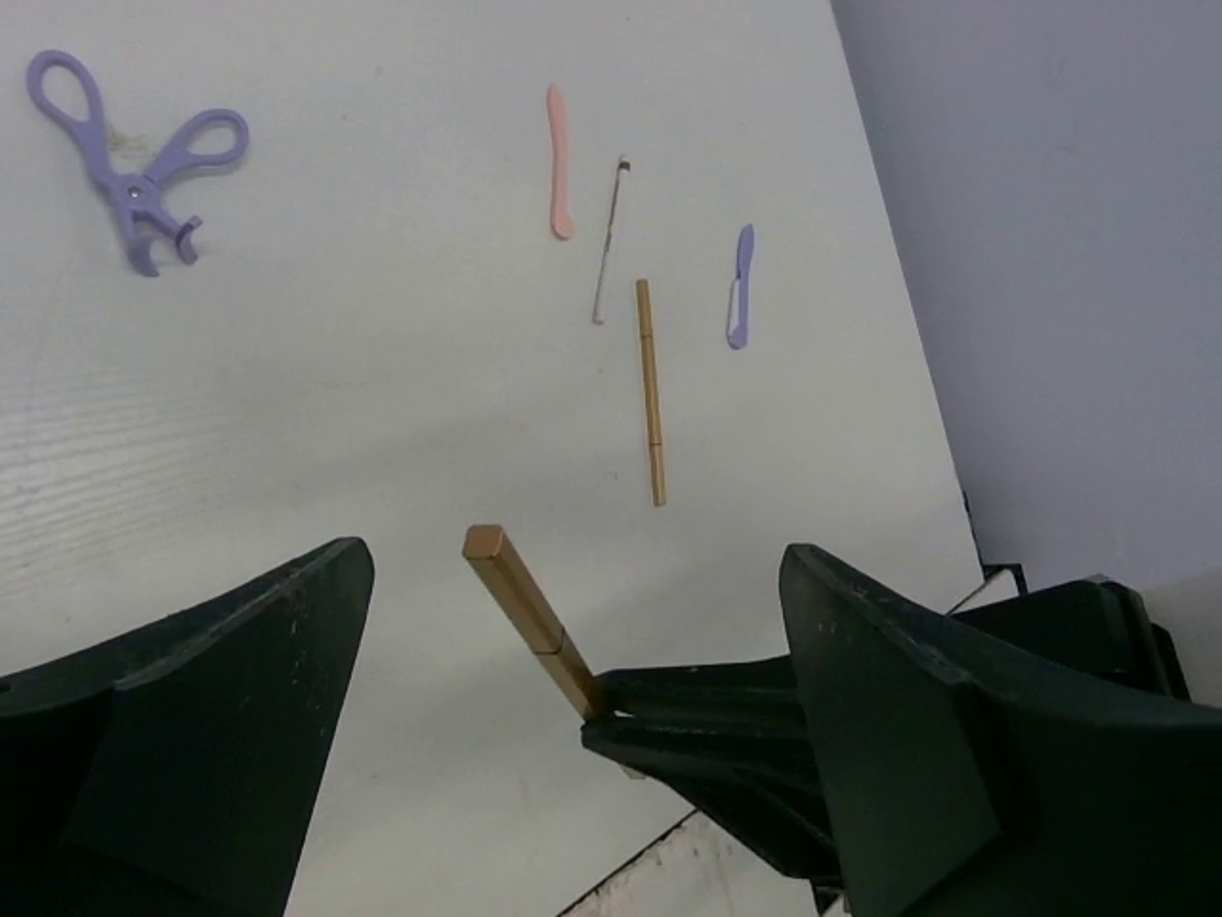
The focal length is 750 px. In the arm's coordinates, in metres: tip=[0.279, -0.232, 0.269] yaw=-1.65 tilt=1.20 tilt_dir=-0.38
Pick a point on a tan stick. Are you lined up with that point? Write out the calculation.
Tan stick: at (535, 621)
Going straight down, the gripper lands at: (263, 593)
Error right in the picture: about -0.014 m, ignoring height (the point only appears right of the landing spot because of the viewpoint)
Error up in the picture: about -0.013 m
Picture right, in the arm's axes = (cos(yaw), sin(yaw)) = (cos(-1.65), sin(-1.65)) = (-0.079, -0.997)
Picture up, in the arm's axes = (-sin(yaw), cos(yaw)) = (0.997, -0.079)
Move = error right * picture right + error up * picture up = -0.014 * (-0.079, -0.997) + (-0.013) * (0.997, -0.079) = (-0.012, 0.015) m
Goal = tip + move = (0.279, -0.232) + (-0.012, 0.015) = (0.267, -0.217) m
Length of the move = sqrt((-0.012)^2 + 0.015^2) = 0.019 m
Lined up (within 0.02 m)? 0.019 < 0.02, so yes
